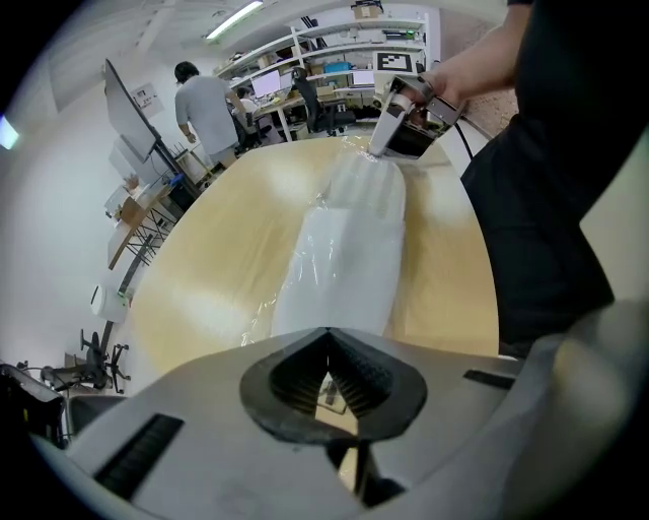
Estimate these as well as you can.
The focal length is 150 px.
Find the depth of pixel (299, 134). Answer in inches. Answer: Roughly 87.1 inches.
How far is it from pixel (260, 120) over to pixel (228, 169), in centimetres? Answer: They're about 228.1 centimetres apart.
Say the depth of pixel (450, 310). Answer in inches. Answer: I'd estimate 4.8 inches.
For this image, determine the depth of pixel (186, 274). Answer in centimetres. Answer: The depth is 20.7 centimetres.
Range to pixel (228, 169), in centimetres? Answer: Roughly 41.1 centimetres from the viewpoint.
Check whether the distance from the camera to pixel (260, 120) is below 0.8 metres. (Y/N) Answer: N
